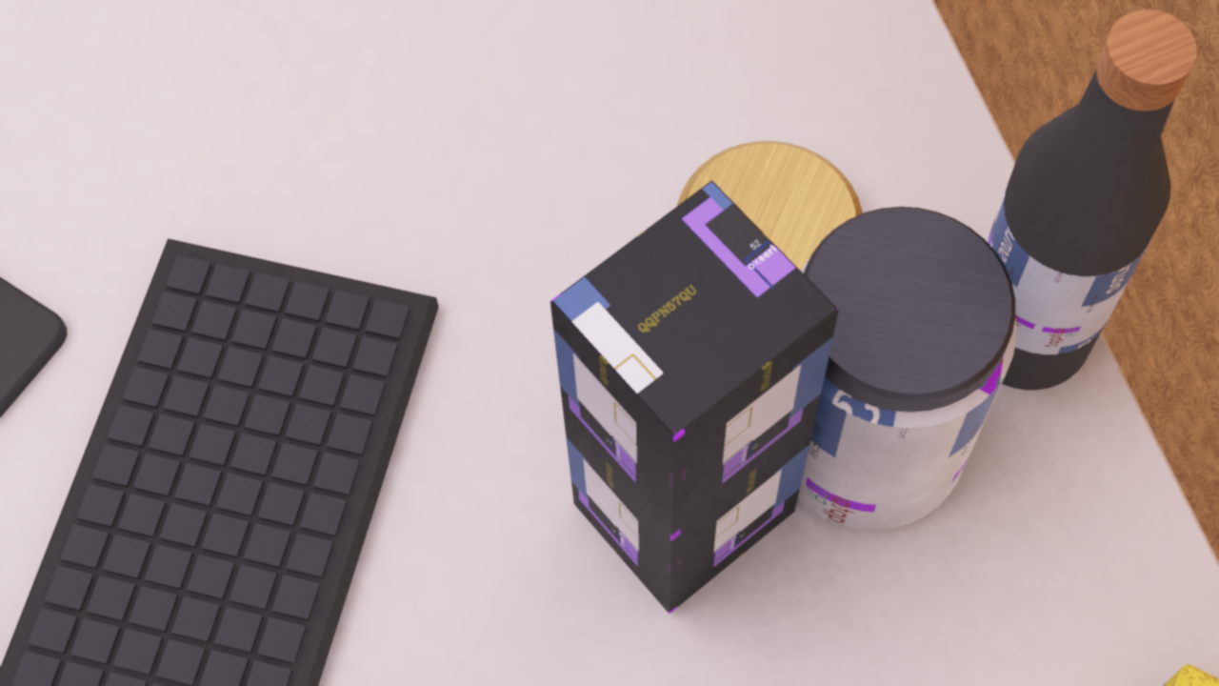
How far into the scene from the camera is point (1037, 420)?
81.7 centimetres

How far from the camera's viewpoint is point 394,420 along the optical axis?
0.81 m

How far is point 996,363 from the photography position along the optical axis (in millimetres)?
673

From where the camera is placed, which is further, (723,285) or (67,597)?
(67,597)

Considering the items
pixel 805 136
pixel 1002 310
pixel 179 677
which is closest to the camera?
pixel 1002 310

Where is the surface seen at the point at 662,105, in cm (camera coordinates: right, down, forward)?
(2.6, -11.5, 88.8)

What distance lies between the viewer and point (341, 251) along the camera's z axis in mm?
859

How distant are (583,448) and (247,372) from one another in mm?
183

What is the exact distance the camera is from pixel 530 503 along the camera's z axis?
31.74 inches

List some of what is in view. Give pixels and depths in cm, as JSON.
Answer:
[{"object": "jar", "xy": [904, 363], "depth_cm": 67.1}, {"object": "bottle", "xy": [1089, 198], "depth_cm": 68.1}]

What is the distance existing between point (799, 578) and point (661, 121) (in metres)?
0.23

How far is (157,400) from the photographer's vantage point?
2.663 feet

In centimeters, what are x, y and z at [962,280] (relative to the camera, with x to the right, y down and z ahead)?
(13.2, -2.3, 68.4)

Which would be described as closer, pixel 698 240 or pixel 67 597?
pixel 698 240

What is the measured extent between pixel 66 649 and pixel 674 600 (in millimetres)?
255

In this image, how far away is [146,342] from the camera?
82.3 cm

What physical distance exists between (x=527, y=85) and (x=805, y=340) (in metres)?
0.33

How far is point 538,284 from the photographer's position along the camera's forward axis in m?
0.85
